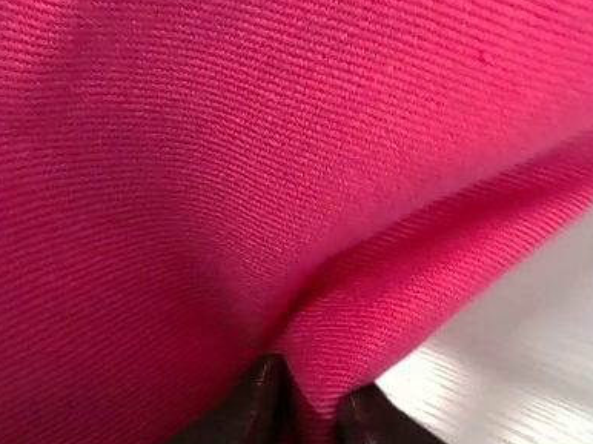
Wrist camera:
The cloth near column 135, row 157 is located 0.063 meters from the end effector's fingertips.
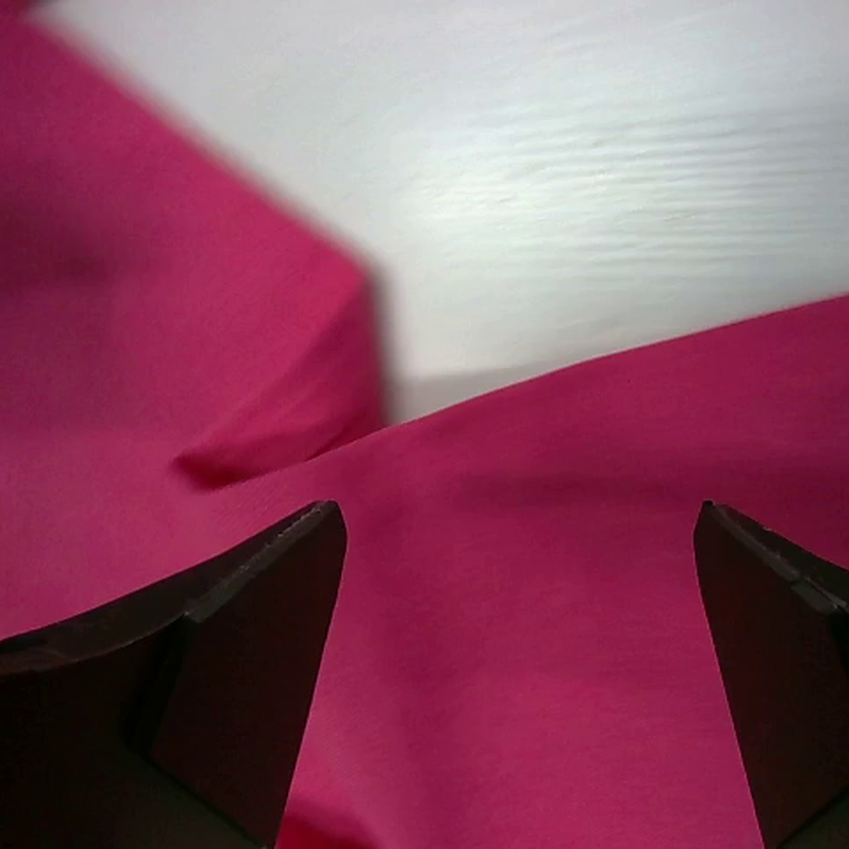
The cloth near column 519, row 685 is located 0.098 meters from the end effector's fingertips.
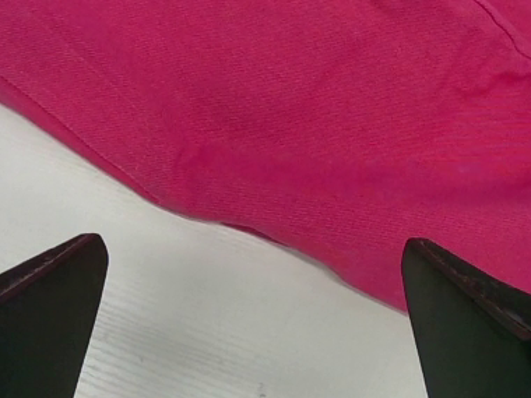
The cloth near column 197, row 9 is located 0.209 meters from the end effector's fingertips.
